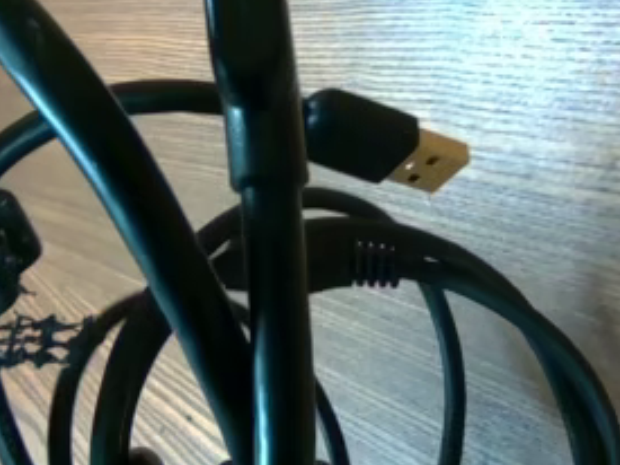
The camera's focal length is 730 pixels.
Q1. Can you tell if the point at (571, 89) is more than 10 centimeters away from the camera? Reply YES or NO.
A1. YES

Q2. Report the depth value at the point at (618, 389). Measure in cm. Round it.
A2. 19 centimeters

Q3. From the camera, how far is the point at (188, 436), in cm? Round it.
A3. 35 centimeters

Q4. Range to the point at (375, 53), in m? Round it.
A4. 0.26 meters

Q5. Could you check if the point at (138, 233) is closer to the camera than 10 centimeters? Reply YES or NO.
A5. YES

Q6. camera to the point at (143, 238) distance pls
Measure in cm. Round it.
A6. 6 centimeters

